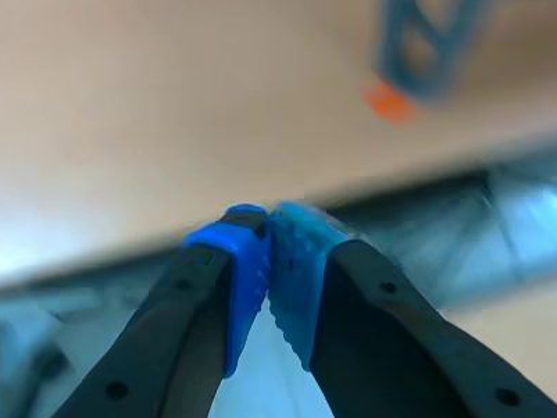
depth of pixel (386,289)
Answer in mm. 92 mm
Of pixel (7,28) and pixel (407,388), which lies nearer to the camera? pixel (407,388)
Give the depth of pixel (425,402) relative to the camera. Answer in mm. 75 mm
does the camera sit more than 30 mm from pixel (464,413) yep
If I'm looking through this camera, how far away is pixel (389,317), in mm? 83 mm
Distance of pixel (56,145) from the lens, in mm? 301 mm
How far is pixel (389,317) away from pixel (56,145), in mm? 266 mm
